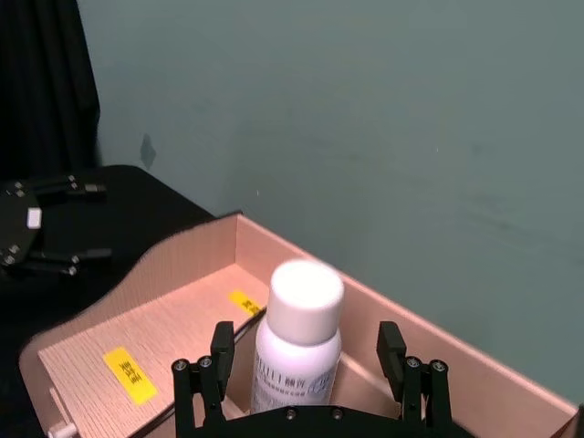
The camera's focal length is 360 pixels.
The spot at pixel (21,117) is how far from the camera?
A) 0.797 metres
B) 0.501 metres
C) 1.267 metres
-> A
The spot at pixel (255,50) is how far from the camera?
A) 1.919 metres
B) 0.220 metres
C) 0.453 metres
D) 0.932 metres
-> C
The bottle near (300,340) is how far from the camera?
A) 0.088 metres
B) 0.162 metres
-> B
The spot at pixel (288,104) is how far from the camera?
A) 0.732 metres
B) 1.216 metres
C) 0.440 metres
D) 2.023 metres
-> C
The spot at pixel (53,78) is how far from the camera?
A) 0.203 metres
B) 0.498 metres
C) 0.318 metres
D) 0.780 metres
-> D
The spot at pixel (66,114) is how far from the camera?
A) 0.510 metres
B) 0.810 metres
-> B
